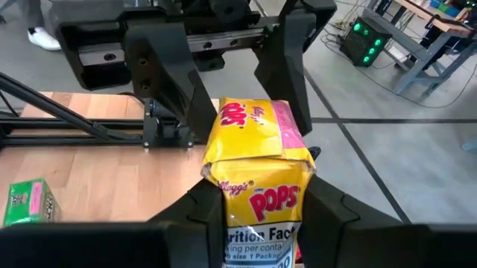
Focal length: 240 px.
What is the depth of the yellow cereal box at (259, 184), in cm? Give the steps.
Physical span ~ 3.2 cm
Edge pixels: (212, 182), (305, 187)
Apparent span = sqrt((305 - 212)**2 + (187 - 182)**2) = 93 px
Depth = focal length * physical span / apparent span = 240 * 3.2 / 93 = 8.3 cm
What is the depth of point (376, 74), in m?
3.209
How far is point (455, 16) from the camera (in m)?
2.579
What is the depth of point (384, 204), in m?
1.756
